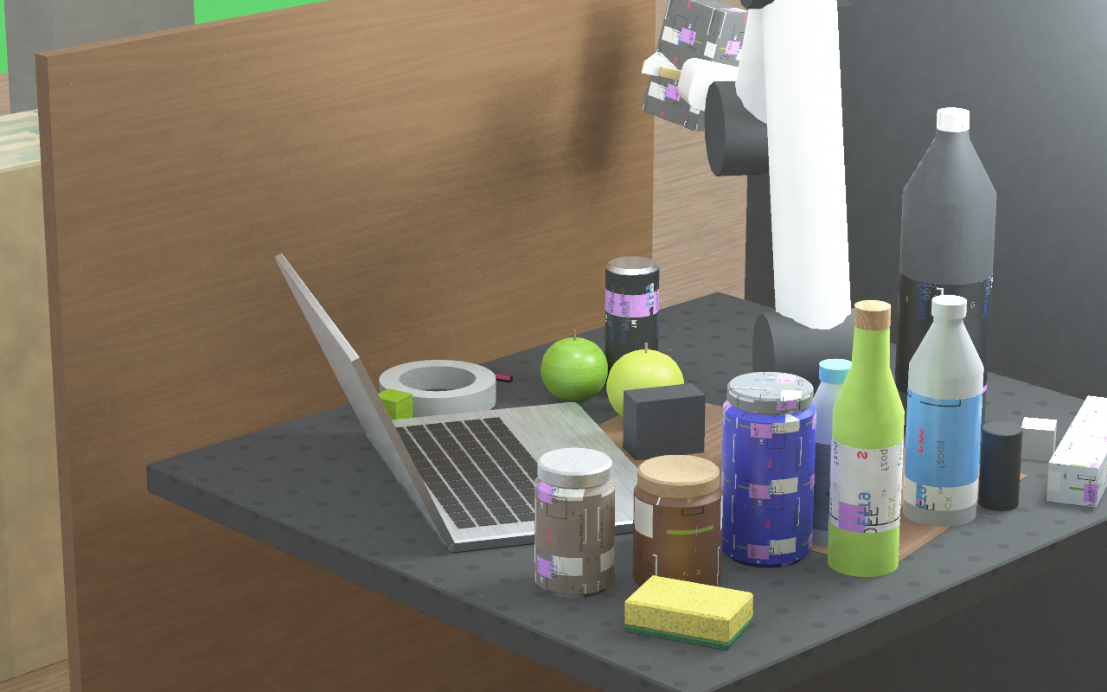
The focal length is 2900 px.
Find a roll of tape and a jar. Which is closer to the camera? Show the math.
Roll of tape: pixel (443, 375), depth ≈ 290.3 cm
Jar: pixel (574, 522), depth ≈ 238.2 cm
Depths: 238.2 < 290.3
Closer to the camera: jar
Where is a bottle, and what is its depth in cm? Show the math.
Pixel: (945, 244)
Opposite edges: (899, 269), (992, 273)
Span in the image = √((992 − 899)² + (273 − 269)²) = 93 px
True span ≈ 8.7 cm
Distance from the camera = focal length × true span / span in the image = 2900 × 8.7 / 93 = 271.3 cm
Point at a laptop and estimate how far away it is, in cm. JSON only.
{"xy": [466, 451], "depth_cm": 270.4}
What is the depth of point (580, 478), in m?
2.373
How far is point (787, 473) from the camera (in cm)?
243.9
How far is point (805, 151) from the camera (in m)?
2.604
